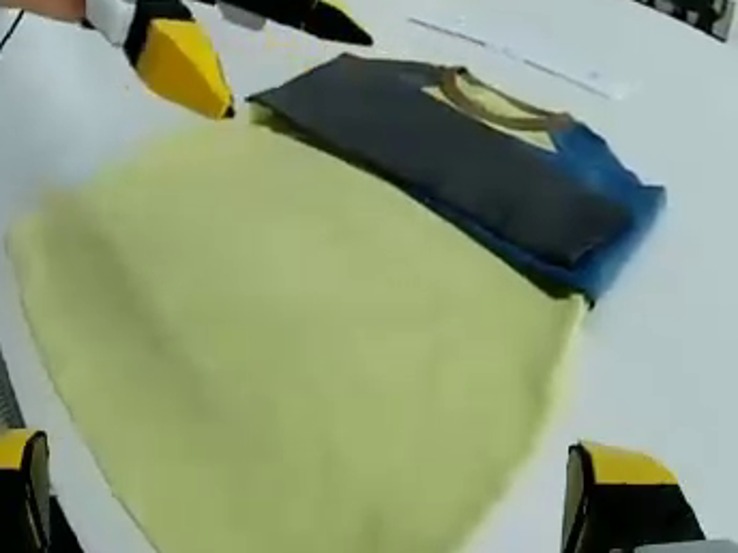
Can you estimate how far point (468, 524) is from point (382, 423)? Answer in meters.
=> Around 0.06 meters.
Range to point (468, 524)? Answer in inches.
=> Its depth is about 7 inches.
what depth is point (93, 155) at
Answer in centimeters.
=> Roughly 34 centimeters.
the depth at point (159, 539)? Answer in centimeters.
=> I'd say 16 centimeters.
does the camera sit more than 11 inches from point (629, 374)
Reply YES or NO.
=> NO
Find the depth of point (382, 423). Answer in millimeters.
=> Maybe 206 millimeters.
